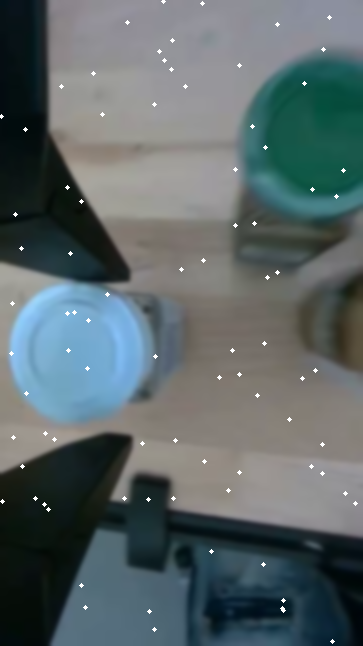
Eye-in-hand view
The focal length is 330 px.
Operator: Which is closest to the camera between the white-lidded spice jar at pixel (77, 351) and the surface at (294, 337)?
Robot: The white-lidded spice jar at pixel (77, 351)
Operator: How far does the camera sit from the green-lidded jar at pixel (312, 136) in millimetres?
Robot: Approximately 91mm
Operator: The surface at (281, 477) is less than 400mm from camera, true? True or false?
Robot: True
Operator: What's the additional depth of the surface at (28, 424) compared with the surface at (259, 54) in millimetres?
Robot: Approximately 34mm
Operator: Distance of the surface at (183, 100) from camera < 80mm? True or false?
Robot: False
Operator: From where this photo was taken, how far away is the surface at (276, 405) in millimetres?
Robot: Approximately 202mm
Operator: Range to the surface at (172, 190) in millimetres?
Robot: Approximately 209mm
